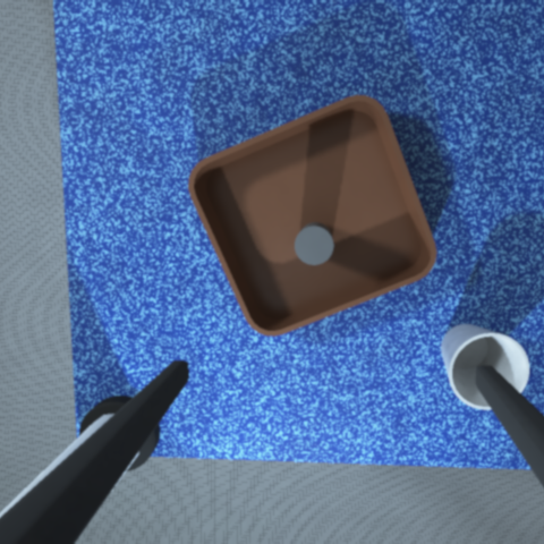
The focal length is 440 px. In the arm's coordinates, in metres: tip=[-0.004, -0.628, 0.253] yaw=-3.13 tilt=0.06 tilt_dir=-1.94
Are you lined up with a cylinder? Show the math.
Cylinder: pixel (314, 244)
Spot straight below the gripper: (326, 254)
Error right in the picture ≈ -0.012 m
Error up in the picture ≈ 0.020 m
Picture right, in the arm's axes = (cos(yaw), sin(yaw)) = (cos(-3.13), sin(-3.13)) = (-1.000, -0.012)
Picture up, in the arm's axes = (-sin(yaw), cos(yaw)) = (0.012, -1.000)
Move = error right * picture right + error up * picture up = -0.012 * (-1.000, -0.012) + 0.020 * (0.012, -1.000) = (0.012, -0.020) m
Goal = tip + move = (-0.004, -0.628) + (0.012, -0.020) = (0.008, -0.648) m
Distance to move = sqrt(0.012^2 + (-0.020)^2) = 0.023 m
Lined up (within 0.02 m)? 0.023 >= 0.02, so no
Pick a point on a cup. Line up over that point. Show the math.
Cup: pixel (479, 355)
Spot straight below the gripper: (326, 254)
Error right in the picture ≈ 0.182 m
Error up in the picture ≈ -0.118 m
Picture right, in the arm's axes = (cos(yaw), sin(yaw)) = (cos(-3.13), sin(-3.13)) = (-1.000, -0.012)
Picture up, in the arm's axes = (-sin(yaw), cos(yaw)) = (0.012, -1.000)
Move = error right * picture right + error up * picture up = 0.182 * (-1.000, -0.012) + (-0.118) * (0.012, -1.000) = (-0.183, 0.116) m
Goal = tip + move = (-0.004, -0.628) + (-0.183, 0.116) = (-0.187, -0.512) m
Distance to move = sqrt((-0.183)^2 + 0.116^2) = 0.217 m
Lined up already (within 0.02 m)? 0.217 >= 0.02, so no
